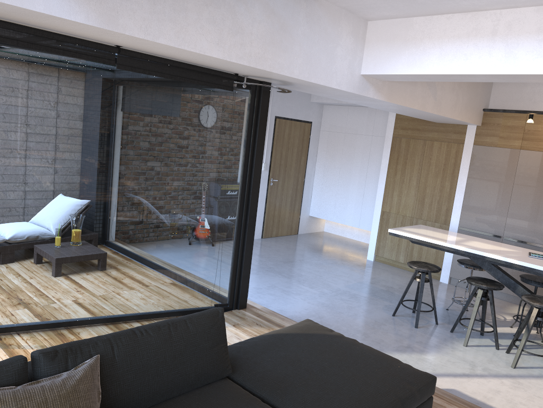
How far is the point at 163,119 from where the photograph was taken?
12.1ft

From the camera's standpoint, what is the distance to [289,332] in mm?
3045

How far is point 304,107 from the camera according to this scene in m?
8.42

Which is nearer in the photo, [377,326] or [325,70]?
[325,70]

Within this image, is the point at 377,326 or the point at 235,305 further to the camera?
the point at 377,326

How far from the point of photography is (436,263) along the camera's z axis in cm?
686

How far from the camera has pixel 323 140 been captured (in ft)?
29.0

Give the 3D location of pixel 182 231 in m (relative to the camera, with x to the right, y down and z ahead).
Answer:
(-0.75, 0.17, 3.95)

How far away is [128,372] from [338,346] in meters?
1.37

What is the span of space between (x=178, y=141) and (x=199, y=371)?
205 cm

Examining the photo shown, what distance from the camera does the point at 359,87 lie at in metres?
4.16

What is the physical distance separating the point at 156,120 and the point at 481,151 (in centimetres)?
461

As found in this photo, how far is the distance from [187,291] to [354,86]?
7.54ft

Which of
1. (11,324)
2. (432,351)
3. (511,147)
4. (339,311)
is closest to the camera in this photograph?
(11,324)

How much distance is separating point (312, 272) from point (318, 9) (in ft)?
12.5

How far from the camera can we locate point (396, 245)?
23.9 ft

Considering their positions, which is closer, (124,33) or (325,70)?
(124,33)

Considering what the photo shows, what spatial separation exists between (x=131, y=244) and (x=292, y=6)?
218cm

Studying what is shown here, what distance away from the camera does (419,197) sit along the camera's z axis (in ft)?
23.0

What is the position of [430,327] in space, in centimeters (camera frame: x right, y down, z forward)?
(169, 123, 500)

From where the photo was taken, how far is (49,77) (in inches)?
128

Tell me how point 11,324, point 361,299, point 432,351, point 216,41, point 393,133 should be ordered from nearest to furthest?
1. point 216,41
2. point 11,324
3. point 432,351
4. point 361,299
5. point 393,133

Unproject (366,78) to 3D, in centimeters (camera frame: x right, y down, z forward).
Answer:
(84, -118, 420)
